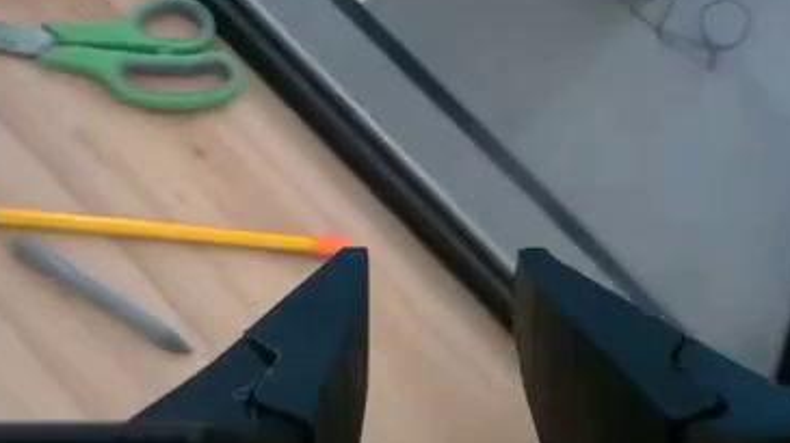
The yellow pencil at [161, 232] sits 252 mm from the gripper's fingertips.
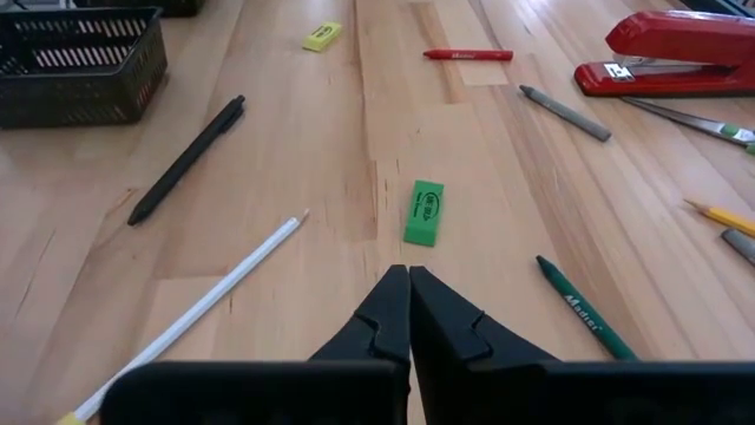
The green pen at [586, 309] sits 150 mm from the gripper's fingertips.
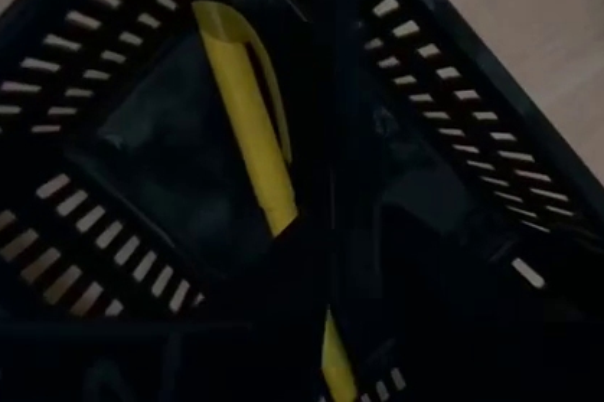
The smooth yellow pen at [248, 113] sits 54 mm from the gripper's fingertips.
